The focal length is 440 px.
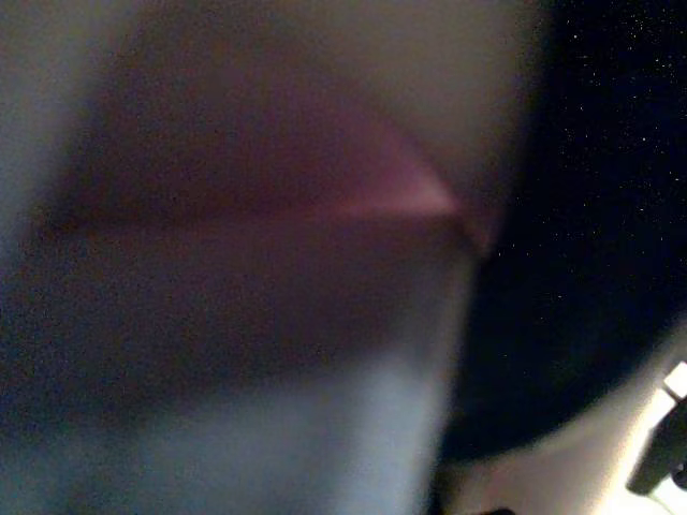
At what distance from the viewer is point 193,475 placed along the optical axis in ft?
0.24

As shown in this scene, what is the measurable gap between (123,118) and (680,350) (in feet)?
0.41

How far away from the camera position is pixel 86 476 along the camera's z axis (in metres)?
0.07

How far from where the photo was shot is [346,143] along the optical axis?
0.09m

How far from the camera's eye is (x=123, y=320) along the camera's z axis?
76 mm

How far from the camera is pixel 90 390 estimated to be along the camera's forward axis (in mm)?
74

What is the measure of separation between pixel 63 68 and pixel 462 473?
0.11m

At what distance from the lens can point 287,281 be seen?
83 mm

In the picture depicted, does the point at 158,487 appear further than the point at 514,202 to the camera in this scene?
No

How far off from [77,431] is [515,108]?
0.339 ft

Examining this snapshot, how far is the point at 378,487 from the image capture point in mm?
79

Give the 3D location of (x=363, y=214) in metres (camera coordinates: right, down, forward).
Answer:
(0.004, -0.007, 0.087)

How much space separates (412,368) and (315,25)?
0.234 ft

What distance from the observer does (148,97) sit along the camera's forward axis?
0.08m

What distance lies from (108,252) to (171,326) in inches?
0.68

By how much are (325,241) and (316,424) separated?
3.4cm

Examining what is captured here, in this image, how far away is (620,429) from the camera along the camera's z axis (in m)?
0.09

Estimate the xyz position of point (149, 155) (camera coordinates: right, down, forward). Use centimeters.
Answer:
(-3.7, -1.8, 8.3)

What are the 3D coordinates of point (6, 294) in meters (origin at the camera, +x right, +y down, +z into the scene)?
(-0.059, 0.008, 0.075)
